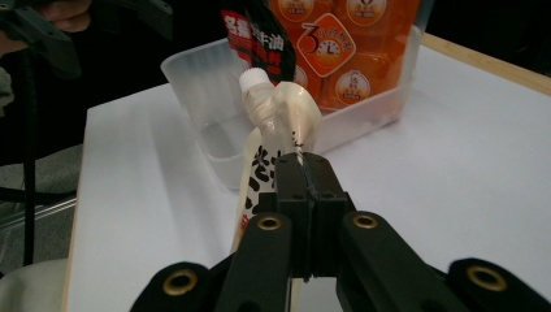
What's the range from the camera to the spouted pouch at column 280, row 139? Round it. Answer in a sentence.
Answer: The photo places the spouted pouch at column 280, row 139 at a depth of 6 inches.
Estimate depth: pixel column 255, row 46. Round it. Answer in a sentence.
Answer: The range from the camera to pixel column 255, row 46 is 9 inches.
Please tell me the depth of pixel column 61, row 161 as seen from the camera. Round it. Answer in a sentence.
Answer: From the viewpoint of this photo, pixel column 61, row 161 is 58 inches away.
How far away does pixel column 95, row 268 sit from the point where this was shot? Round it. Answer in a sentence.
Answer: Pixel column 95, row 268 lies at roughly 9 inches from the camera.
Estimate depth: pixel column 313, row 239. Round it. Answer in a sentence.
Answer: From where the picture was taken, pixel column 313, row 239 is about 3 inches away.
the depth at pixel column 352, row 83? Round it. Answer in a sentence.
Answer: The z-distance from the camera to pixel column 352, row 83 is 12 inches.
i need the depth for pixel column 264, row 176
Round it. Answer in a sentence.
Answer: The estimated depth of pixel column 264, row 176 from the camera is 6 inches.
